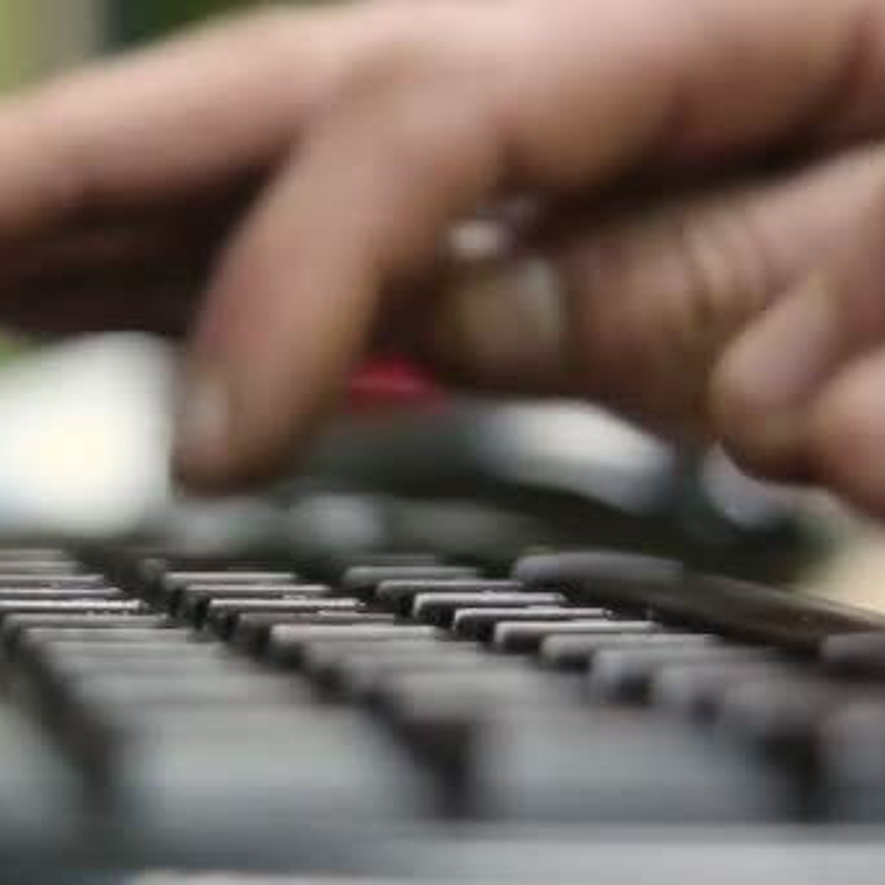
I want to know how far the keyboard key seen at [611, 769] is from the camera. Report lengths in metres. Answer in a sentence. It's 0.176 m away.
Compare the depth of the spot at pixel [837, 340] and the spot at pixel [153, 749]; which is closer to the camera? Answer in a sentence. The closer one is the spot at pixel [153, 749].
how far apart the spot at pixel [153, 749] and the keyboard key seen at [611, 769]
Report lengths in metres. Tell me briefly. Roughly 0.023 m.
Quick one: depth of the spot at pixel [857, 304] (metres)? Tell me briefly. Close to 0.243 m.
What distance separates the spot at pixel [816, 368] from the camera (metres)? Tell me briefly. Roughly 0.251 m from the viewpoint.
